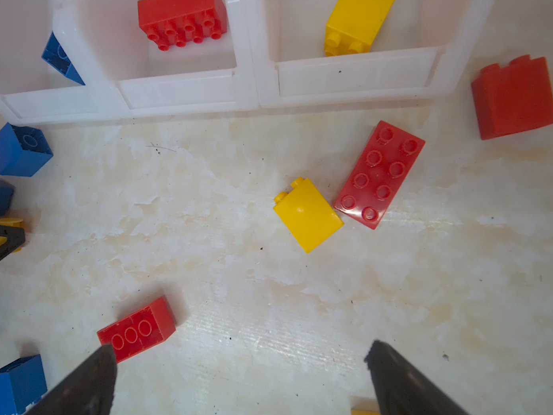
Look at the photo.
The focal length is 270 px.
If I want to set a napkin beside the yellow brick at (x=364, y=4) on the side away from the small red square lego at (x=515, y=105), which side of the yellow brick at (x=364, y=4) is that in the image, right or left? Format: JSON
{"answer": "left"}
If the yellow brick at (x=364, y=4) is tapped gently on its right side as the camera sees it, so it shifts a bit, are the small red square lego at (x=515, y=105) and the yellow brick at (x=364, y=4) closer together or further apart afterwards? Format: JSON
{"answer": "further apart"}
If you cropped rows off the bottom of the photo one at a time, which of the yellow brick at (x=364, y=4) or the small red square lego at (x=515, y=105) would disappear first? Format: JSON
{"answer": "the small red square lego"}
